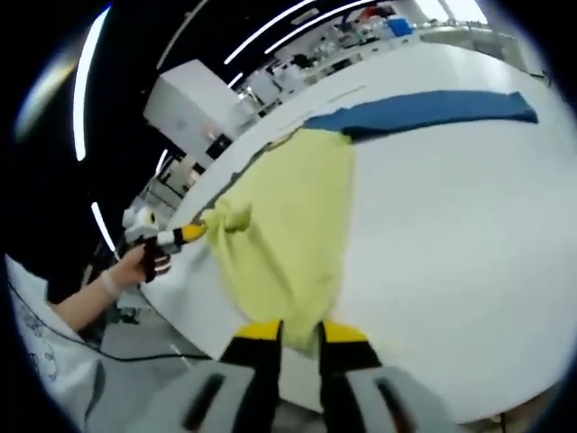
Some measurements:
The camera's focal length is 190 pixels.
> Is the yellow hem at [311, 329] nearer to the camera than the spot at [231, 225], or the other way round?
yellow hem at [311, 329]
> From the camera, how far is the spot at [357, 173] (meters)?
0.188
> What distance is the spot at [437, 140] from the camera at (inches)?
5.4
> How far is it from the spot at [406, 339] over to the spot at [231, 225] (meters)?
0.275
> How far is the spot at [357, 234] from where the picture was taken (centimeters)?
14.8
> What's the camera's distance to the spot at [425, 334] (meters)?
0.077
